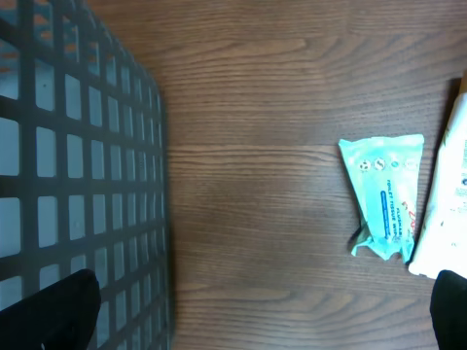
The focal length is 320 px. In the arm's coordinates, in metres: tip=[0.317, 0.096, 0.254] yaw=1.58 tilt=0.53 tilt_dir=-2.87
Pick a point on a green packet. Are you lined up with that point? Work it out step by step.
Green packet: at (380, 158)
Spot straight below the gripper: (293, 220)
Gap right in the picture ≈ 0.090 m
Gap up in the picture ≈ 0.067 m
Picture right, in the arm's axes = (cos(yaw), sin(yaw)) = (cos(1.58), sin(1.58)) = (-0.009, 1.000)
Picture up, in the arm's axes = (-sin(yaw), cos(yaw)) = (-1.000, -0.009)
Move = gap right · picture right + gap up · picture up = 0.090 · (-0.009, 1.000) + 0.067 · (-1.000, -0.009) = (-0.068, 0.089) m
Target = tip + move = (0.317, 0.096) + (-0.068, 0.089) = (0.249, 0.185) m
Length of the move = √((-0.068)² + 0.089²) = 0.112 m
Lined up (within 0.02 m)? 0.112 ≥ 0.02, so no
